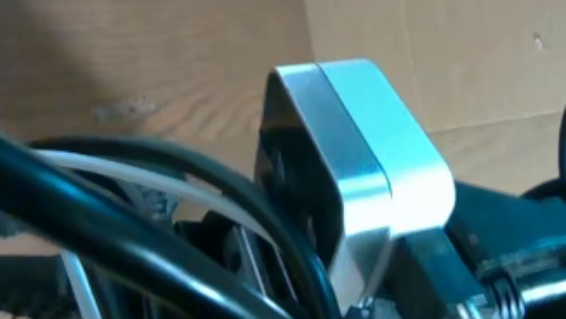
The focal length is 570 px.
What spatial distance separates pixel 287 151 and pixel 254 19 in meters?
0.70

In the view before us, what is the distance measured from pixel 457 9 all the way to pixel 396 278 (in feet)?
2.72

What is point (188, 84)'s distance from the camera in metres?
0.62

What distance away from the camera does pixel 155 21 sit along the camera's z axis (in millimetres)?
580

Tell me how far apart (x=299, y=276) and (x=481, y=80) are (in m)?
0.82

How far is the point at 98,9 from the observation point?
0.51 m

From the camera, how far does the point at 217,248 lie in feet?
0.57

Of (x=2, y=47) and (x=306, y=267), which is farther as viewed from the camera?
(x=2, y=47)

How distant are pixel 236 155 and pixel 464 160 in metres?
0.40

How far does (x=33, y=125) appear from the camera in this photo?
43.1 cm

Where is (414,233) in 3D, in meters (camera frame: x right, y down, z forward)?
(0.023, 0.013, 0.099)

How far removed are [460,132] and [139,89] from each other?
537 millimetres

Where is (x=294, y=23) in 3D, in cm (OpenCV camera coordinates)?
(2.0, -22.3, 91.3)

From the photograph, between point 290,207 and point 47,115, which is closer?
point 290,207

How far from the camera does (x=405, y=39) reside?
2.929 feet

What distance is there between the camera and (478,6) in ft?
2.73

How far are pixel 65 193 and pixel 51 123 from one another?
41.4 cm

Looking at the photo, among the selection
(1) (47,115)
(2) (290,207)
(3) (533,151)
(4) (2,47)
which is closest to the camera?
(2) (290,207)

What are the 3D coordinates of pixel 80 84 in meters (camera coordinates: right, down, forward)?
(-0.165, -0.063, 0.479)

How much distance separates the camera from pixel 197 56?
643 mm

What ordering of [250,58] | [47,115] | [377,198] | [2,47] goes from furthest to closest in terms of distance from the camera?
[250,58], [47,115], [2,47], [377,198]

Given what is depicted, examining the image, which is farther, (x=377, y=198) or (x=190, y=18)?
(x=190, y=18)

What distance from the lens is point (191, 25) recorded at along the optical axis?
0.64 metres
